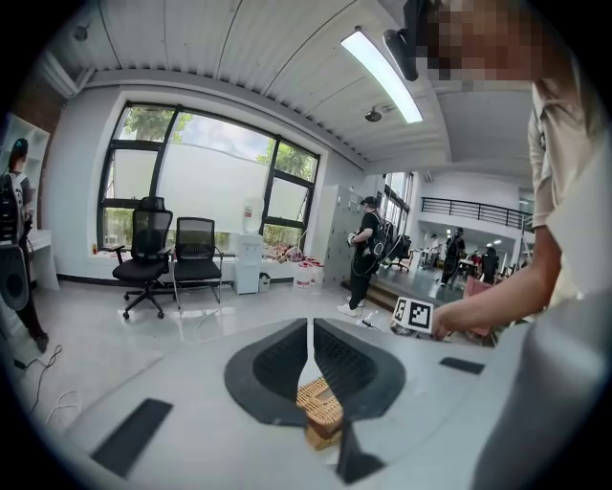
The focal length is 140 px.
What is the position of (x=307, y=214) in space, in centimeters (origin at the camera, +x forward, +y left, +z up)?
(291.5, 0.2, 64.0)

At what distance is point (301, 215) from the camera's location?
289.9 centimetres

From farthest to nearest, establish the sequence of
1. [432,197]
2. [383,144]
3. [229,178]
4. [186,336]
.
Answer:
[432,197] > [383,144] > [229,178] > [186,336]

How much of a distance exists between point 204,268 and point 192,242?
39.8 centimetres

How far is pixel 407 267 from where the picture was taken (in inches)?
162.33

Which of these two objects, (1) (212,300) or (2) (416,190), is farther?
(2) (416,190)

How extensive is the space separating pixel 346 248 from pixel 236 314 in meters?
2.161

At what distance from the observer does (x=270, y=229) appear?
2.569 meters

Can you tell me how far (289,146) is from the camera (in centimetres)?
238.0

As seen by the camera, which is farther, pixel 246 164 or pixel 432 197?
pixel 432 197

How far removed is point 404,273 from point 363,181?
293.5cm

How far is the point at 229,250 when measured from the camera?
2.260 metres

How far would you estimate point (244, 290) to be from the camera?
188.5cm

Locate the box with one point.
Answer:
[320, 411]

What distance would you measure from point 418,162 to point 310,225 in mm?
2479

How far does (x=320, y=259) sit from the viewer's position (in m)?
2.563

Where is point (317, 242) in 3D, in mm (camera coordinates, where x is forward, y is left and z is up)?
(2644, -193, 62)

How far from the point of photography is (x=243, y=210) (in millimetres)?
1792
